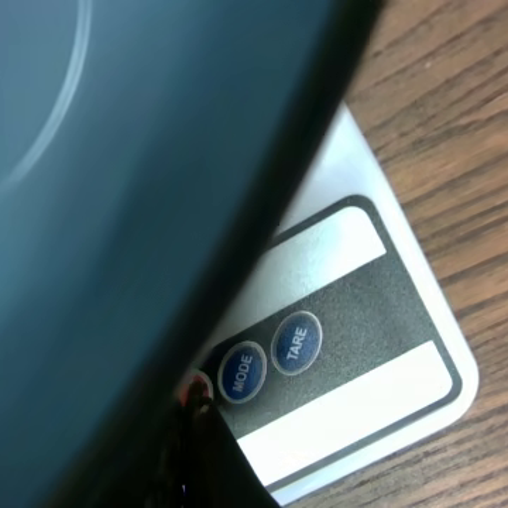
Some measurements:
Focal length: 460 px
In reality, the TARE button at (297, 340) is 0.6 inches wide.
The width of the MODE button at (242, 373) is 0.4 inches.
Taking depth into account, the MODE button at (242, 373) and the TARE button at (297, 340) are 0.6 inches apart.
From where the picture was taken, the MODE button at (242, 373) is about 4.2 inches away.
